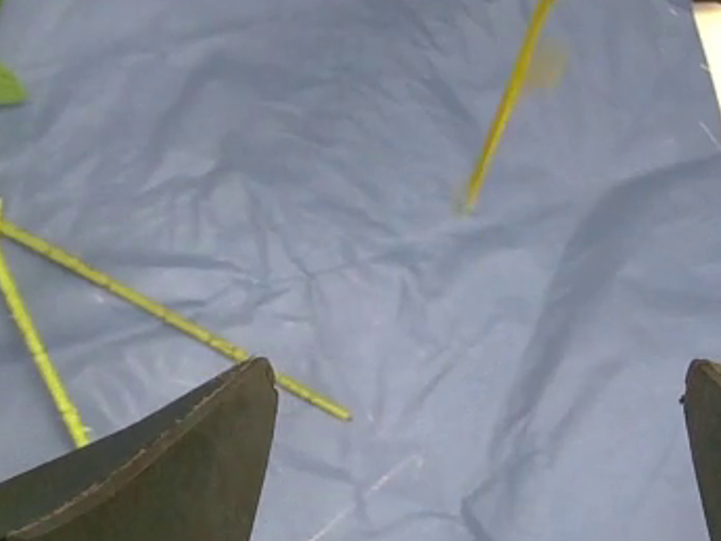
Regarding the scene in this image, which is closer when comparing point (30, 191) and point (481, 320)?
point (30, 191)

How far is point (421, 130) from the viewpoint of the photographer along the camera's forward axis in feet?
1.391

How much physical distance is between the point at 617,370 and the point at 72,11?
0.320m

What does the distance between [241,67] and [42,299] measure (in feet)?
0.453

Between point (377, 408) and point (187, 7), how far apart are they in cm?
21.0

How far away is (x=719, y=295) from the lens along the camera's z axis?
45.4cm

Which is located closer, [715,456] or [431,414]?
[715,456]

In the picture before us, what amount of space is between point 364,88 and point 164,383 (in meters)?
0.171

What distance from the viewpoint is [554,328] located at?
430 mm

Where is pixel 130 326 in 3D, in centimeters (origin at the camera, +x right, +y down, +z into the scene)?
(-9.9, 2.5, 37.9)

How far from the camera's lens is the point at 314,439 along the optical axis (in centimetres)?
39.5

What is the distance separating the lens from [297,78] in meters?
0.411

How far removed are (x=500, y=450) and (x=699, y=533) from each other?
13.1cm

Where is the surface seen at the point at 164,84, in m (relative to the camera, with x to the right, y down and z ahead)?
(-0.089, -0.085, 0.396)

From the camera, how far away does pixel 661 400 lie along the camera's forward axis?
438 mm

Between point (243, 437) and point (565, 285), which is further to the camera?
point (565, 285)

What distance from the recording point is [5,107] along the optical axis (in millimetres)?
377

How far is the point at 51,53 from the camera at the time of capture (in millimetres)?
385

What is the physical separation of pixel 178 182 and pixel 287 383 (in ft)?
0.343

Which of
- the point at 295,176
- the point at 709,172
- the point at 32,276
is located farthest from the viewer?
the point at 709,172

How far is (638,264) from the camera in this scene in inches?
17.50

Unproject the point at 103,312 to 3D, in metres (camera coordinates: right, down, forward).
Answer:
(-0.110, 0.018, 0.377)

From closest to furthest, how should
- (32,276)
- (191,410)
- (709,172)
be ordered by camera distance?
(191,410) → (32,276) → (709,172)
